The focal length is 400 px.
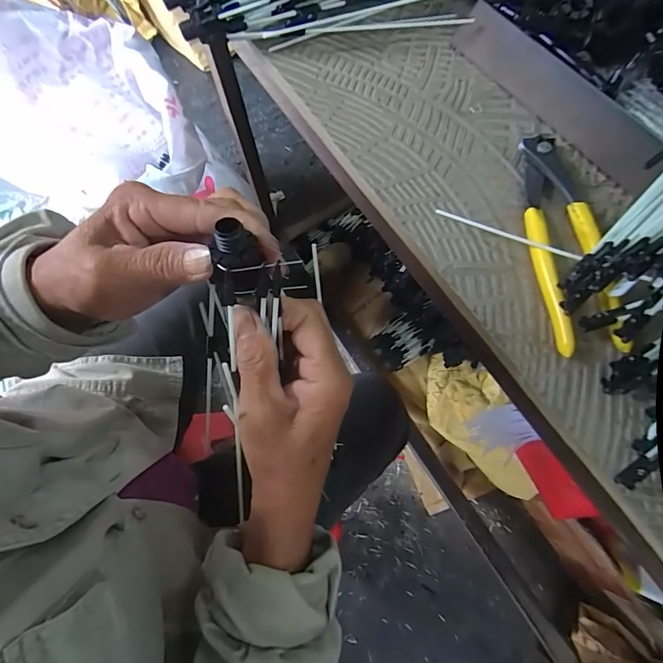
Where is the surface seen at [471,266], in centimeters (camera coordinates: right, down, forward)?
(9.7, -4.5, 27.9)

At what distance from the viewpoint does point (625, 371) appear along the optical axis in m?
0.239

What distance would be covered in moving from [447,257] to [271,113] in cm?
132.2

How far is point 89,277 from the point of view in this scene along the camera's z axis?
0.193 m

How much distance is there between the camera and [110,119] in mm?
899

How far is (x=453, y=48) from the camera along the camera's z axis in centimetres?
34.1

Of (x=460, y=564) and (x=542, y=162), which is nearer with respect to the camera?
(x=542, y=162)

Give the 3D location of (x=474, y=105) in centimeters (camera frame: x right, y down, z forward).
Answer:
(11.4, -18.1, 32.3)

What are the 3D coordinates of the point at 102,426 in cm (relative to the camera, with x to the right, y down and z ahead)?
(-20.6, 8.5, 36.4)

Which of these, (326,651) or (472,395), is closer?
(326,651)

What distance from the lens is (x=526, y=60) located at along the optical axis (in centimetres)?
31.9

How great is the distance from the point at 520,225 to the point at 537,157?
56 mm

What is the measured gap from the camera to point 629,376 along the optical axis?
0.783ft

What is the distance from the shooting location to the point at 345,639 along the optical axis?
897 mm

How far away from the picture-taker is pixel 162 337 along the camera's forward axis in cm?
47.7

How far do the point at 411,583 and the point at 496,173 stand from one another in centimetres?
94.6

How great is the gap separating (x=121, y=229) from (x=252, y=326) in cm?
8.1

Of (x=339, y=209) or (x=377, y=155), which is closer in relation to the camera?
(x=377, y=155)

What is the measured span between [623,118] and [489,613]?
102.7 cm

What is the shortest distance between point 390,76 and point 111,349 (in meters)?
0.397

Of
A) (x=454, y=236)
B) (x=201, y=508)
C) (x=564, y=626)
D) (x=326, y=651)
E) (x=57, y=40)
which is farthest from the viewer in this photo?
(x=564, y=626)

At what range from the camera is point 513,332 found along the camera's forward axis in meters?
0.266

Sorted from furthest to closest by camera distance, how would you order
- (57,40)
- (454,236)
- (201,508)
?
(57,40), (201,508), (454,236)
